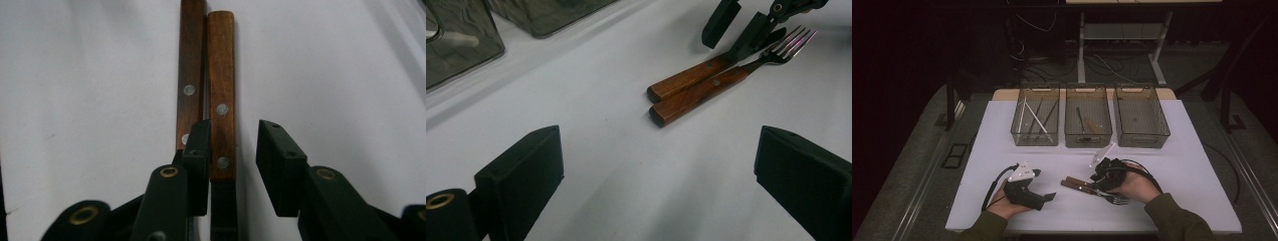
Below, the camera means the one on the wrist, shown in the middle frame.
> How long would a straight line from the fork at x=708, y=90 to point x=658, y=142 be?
Approximately 62 mm.
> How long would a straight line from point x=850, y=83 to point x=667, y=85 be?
Approximately 189 mm.
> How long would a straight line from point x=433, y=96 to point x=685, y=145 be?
Approximately 178 mm.
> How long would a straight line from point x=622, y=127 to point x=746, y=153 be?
Approximately 89 mm.
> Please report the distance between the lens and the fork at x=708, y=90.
Approximately 174 mm.
